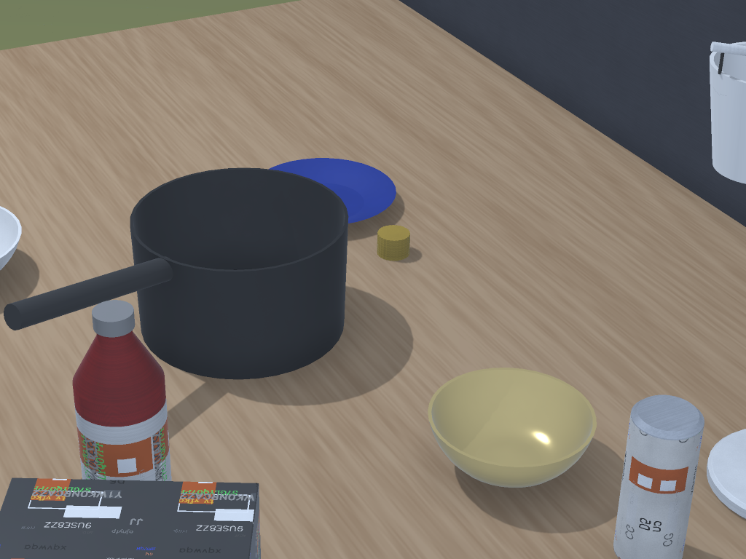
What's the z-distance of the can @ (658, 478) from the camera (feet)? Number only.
4

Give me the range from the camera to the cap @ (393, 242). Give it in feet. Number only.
5

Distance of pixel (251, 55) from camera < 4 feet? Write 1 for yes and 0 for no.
0

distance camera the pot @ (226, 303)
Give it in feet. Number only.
4

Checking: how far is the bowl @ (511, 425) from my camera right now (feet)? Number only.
4

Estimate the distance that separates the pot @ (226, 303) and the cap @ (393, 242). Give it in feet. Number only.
1

